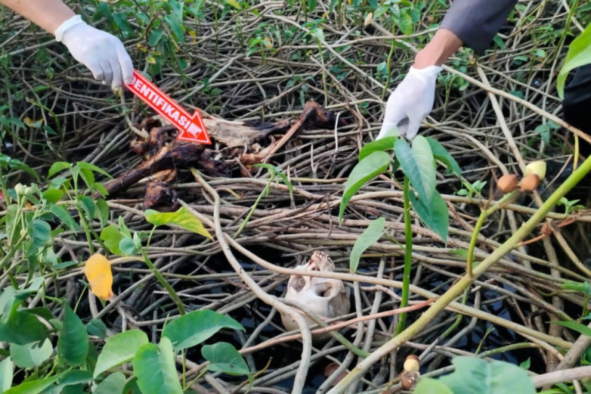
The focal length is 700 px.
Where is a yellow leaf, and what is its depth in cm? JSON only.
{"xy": [99, 276], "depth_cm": 116.3}
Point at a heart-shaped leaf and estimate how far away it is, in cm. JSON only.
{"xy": [197, 328], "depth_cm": 100.8}
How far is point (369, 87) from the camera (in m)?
2.27
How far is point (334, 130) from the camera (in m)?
2.00
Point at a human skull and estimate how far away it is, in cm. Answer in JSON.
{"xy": [316, 292], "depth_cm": 139.9}
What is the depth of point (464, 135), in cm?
194.4
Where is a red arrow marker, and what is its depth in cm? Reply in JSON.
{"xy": [170, 110], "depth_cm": 165.4}
